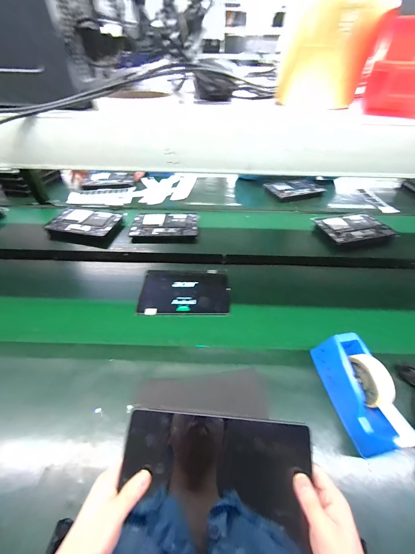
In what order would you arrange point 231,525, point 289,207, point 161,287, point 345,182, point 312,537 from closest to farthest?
point 312,537
point 231,525
point 161,287
point 289,207
point 345,182

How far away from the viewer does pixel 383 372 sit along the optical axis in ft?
1.27

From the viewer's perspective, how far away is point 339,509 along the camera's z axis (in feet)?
0.90

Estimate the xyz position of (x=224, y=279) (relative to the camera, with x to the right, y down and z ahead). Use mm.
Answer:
(53, 8, 687)

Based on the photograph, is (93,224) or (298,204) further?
(298,204)

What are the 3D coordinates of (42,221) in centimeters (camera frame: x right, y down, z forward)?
(-73.5, -24.7, 100.0)

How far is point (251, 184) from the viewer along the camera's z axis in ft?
3.98

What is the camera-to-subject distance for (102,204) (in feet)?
3.47

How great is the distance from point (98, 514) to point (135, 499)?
0.04 metres

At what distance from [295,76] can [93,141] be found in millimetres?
231

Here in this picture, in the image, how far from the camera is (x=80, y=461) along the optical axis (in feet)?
1.30

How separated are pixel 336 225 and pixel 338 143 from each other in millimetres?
702

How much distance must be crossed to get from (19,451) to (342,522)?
1.756 ft

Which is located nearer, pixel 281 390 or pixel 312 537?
pixel 312 537

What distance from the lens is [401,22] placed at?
259 mm

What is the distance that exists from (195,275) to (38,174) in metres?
0.97

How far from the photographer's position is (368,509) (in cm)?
36.7

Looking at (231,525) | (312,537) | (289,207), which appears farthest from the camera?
(289,207)

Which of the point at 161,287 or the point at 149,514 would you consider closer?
the point at 149,514

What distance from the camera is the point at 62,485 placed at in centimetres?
37.9

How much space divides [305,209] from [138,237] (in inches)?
30.33

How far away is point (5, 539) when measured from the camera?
0.36 metres

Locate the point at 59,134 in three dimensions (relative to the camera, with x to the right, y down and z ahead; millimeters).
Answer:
(-144, -139, 218)
